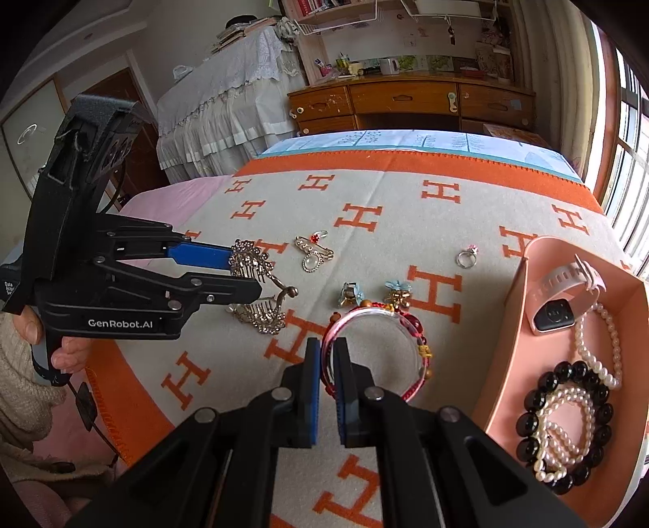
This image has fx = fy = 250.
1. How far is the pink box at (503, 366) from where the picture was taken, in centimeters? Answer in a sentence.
The distance between the lens and the pink box at (503, 366) is 9.3 cm.
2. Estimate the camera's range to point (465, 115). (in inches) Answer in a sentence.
Point (465, 115) has a depth from the camera of 29.2 in.
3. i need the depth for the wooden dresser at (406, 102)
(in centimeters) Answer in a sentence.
The camera sees the wooden dresser at (406, 102) at a depth of 83.5 cm.
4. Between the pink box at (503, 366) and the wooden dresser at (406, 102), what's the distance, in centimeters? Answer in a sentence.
A straight line from the pink box at (503, 366) to the wooden dresser at (406, 102) would be 113.3 cm long.
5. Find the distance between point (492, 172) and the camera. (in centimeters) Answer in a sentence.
The range from the camera to point (492, 172) is 26.3 cm.
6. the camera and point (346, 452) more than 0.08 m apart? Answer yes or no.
yes
